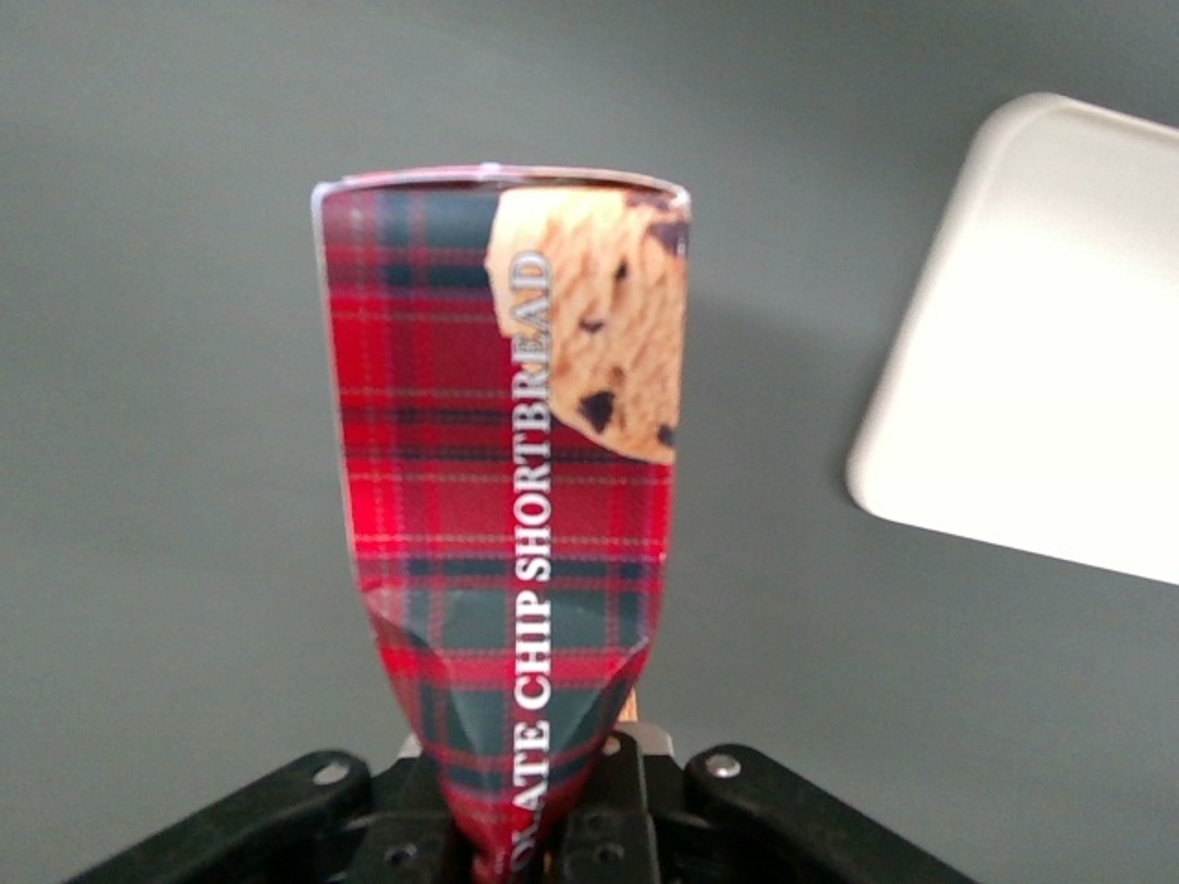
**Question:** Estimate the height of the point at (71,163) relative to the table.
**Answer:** Its height is 0.0 cm.

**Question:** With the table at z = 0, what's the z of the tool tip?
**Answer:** The tips are 31.6 cm up.

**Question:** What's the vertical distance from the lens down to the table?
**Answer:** The camera is at 45.1 cm.

